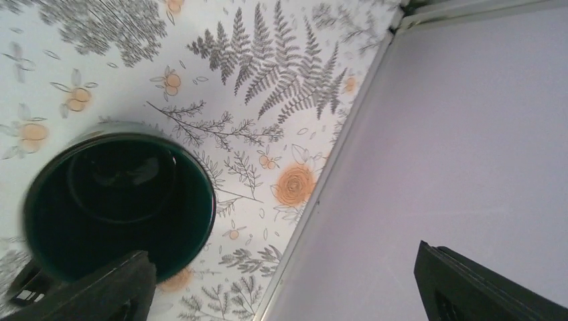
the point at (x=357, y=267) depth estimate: 310 mm
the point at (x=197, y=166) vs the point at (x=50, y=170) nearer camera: The point at (x=50, y=170)
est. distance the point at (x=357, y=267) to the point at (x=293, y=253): 77 mm
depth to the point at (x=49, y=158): 193 mm
